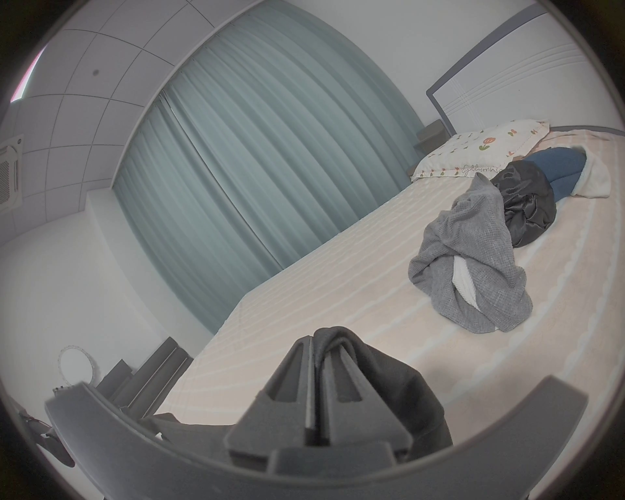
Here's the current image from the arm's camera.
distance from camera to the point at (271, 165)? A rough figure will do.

About 124 centimetres

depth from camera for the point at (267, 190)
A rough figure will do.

About 131 centimetres

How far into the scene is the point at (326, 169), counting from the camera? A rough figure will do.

About 121 centimetres

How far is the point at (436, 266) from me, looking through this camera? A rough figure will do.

About 25 centimetres

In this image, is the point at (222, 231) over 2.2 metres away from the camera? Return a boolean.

False

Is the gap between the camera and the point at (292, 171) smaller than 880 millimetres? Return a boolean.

False

